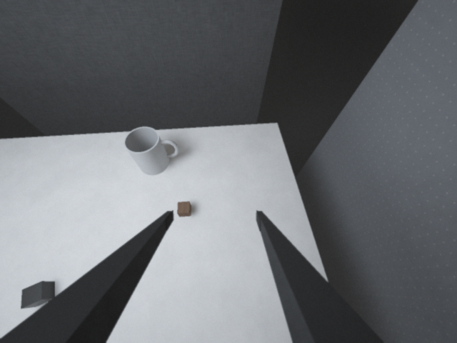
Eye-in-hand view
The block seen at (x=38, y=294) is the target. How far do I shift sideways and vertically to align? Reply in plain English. Lining the jaws up with the block seen at (x=38, y=294) requires a translation of 13.1 inches left and 8.8 inches down.
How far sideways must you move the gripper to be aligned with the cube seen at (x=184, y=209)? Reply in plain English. The lateral shift required before the jaws line up with the cube seen at (x=184, y=209) is 3.5 inches left.
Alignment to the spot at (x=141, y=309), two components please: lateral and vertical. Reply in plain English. The end effector points straight at the spot at (x=141, y=309) after shifting 6.1 inches left and 10.5 inches down.
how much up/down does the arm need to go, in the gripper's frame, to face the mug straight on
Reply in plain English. Relative to where the jaws point in the wrist view, the mug is 0.2 inches up.
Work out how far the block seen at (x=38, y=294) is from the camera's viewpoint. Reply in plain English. Seen from the camera, the block seen at (x=38, y=294) lies at a depth of 13.5 inches.
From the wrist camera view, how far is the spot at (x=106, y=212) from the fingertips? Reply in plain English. Distance from the claw tips to the spot at (x=106, y=212) is estimated at 16.5 inches.
